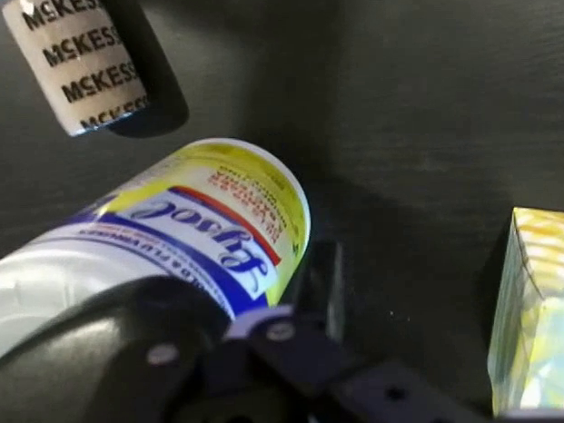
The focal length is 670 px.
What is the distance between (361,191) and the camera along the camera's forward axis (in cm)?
42.7

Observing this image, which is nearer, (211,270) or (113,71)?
(211,270)

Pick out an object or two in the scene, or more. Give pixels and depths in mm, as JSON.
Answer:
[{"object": "McKesson roll", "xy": [75, 55], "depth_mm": 382}]

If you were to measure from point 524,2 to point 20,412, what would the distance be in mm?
323

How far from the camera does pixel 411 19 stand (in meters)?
0.388

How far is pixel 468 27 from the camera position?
0.381m

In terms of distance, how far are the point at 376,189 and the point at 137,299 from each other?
0.248m

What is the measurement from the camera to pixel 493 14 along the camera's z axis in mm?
376

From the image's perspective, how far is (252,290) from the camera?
12.20 inches

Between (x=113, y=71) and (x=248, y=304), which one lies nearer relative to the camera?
(x=248, y=304)

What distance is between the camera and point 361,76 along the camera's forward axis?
405 mm

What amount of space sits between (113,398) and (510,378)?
0.904 ft

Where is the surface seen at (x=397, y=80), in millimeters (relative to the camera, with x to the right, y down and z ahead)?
(70, -80, 401)

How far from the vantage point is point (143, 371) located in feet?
0.354

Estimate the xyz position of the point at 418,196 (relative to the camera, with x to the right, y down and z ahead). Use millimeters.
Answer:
(87, -10, 420)

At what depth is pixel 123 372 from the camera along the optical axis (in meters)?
0.109

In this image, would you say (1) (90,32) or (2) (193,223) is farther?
(1) (90,32)

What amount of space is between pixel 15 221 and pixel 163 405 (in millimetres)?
420
